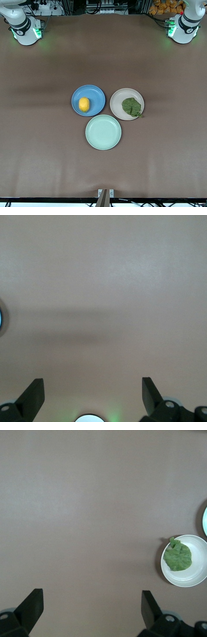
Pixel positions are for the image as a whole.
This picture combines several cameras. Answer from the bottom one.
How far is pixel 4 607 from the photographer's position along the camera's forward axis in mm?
625

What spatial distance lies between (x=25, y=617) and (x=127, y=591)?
1.851 ft

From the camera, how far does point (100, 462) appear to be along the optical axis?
1.961 feet

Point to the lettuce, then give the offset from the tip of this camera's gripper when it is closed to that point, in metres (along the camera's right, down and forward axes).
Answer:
(177, 556), offset (0.285, 0.019, 0.450)

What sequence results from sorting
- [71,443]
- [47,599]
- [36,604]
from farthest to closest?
[47,599]
[71,443]
[36,604]

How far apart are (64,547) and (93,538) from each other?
110 mm

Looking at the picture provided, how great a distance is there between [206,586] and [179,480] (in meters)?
0.421

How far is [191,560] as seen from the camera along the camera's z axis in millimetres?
623

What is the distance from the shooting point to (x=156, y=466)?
23.87 inches

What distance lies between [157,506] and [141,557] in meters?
0.200

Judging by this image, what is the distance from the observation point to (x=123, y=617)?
2.117 ft

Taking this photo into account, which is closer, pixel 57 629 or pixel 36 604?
pixel 36 604

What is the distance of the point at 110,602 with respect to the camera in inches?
25.15

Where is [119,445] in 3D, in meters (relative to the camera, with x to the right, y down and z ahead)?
(0.059, -0.314, 0.596)

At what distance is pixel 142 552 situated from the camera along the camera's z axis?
0.628m

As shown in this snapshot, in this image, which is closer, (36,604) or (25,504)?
(36,604)

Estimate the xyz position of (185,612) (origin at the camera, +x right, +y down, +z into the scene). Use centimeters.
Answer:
(32.5, 31.3, 65.3)

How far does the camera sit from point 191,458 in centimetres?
60.9
